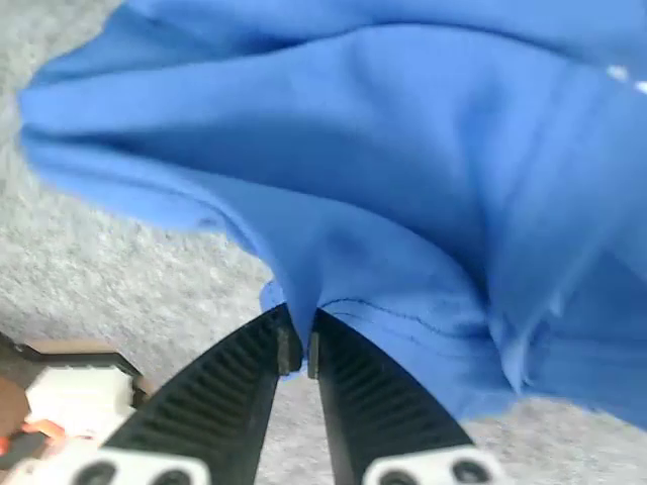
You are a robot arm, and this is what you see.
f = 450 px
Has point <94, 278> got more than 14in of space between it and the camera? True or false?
false
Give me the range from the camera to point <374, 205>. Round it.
around 5in
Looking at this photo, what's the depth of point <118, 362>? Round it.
around 9in
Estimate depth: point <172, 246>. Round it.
around 7in
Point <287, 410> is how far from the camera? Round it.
around 9in
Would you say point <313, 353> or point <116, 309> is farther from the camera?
point <116, 309>
